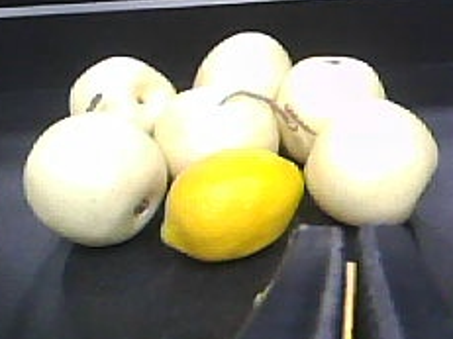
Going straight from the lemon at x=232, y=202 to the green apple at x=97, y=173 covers 9 centimetres.
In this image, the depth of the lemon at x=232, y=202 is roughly 58 centimetres.
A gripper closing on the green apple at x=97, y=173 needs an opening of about 9 centimetres.
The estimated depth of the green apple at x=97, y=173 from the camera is 59 centimetres.
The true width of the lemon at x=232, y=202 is 8 centimetres.
